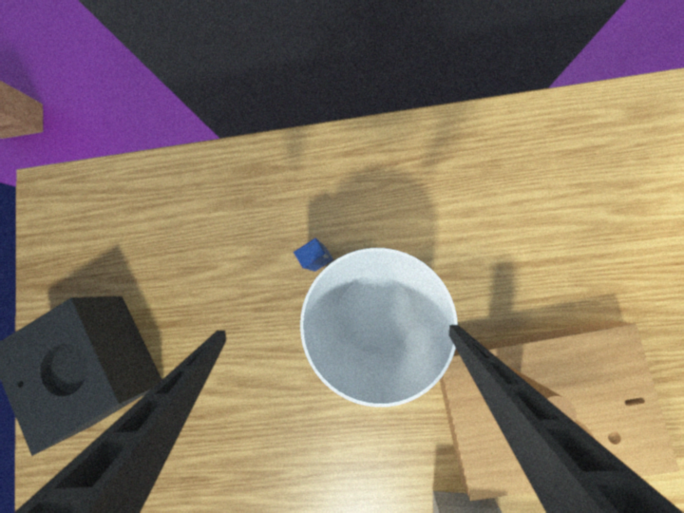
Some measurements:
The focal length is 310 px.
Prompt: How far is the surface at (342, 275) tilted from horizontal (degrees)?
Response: 78

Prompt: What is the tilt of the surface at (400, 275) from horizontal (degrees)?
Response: 73

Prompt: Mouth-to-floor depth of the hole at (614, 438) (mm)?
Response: 4

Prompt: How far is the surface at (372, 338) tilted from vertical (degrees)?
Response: 90

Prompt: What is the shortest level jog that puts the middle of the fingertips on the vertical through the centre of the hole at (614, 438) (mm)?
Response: 195

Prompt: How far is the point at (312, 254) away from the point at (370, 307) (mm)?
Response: 72

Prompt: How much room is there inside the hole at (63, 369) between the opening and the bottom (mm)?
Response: 8

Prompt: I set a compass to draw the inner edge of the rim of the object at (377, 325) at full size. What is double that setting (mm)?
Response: 86

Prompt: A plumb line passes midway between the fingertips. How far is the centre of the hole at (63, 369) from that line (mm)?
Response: 210

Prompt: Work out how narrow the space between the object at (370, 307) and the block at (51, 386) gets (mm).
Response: 146

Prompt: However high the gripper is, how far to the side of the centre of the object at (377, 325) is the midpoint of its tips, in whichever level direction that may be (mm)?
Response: 18

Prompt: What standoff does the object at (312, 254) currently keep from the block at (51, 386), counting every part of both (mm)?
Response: 160

